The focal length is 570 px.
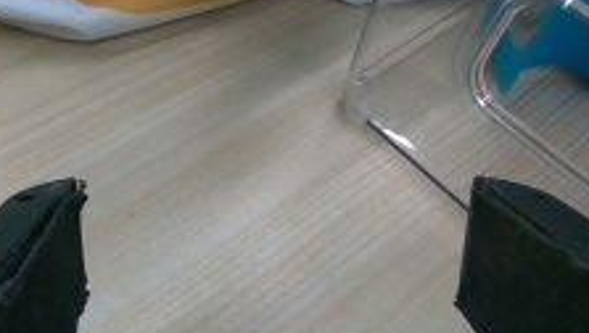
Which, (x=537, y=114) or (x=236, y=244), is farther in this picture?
(x=537, y=114)

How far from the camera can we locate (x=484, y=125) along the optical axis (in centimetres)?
18.5

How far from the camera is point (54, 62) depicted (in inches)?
6.71

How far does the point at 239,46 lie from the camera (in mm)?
188

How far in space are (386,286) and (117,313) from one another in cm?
6.7

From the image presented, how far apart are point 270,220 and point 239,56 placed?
2.39 inches

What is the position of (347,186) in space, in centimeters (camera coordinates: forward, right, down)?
(16.4, 1.4, 0.6)

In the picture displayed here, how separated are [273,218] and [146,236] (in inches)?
1.33

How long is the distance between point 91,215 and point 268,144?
5.4 centimetres

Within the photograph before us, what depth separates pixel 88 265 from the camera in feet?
0.45

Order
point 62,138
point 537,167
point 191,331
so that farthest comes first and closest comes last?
point 537,167 > point 62,138 > point 191,331

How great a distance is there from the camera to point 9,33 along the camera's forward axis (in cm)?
17.4

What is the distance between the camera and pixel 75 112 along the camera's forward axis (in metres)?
0.16

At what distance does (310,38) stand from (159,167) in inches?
2.87

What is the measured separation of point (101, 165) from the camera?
15.3cm

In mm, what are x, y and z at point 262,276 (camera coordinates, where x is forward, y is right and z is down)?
(143, -8, 27)

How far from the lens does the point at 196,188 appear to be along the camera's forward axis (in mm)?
154

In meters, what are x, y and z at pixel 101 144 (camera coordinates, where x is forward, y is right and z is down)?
(0.157, -0.055, -0.006)

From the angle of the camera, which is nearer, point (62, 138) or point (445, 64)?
point (62, 138)

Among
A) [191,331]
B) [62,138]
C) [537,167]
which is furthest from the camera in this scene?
[537,167]

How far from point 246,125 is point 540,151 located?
0.293ft

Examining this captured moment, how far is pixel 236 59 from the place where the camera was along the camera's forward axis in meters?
0.18
